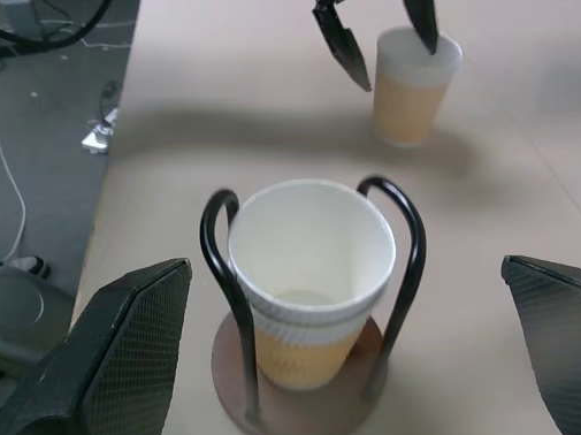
Find out if the surface at (397, 169) is farther than 20 cm from the camera
Yes.
How far does the surface at (522, 274) lie from the point of view of this shot in cm? Reply in plain English.
9.3 cm.
Please tell me the depth of the surface at (330, 275) as seen from the camera. Report lengths in cm. Reply in plain English.
The camera is 24.0 cm from the surface at (330, 275).
What distance is the surface at (107, 184) from the camera at in cm? Reply in plain English.
Roughly 36.6 cm from the viewpoint.
So how far away from us is the surface at (314, 264) in this picture in cm? Reply in plain English.
Roughly 24.0 cm.
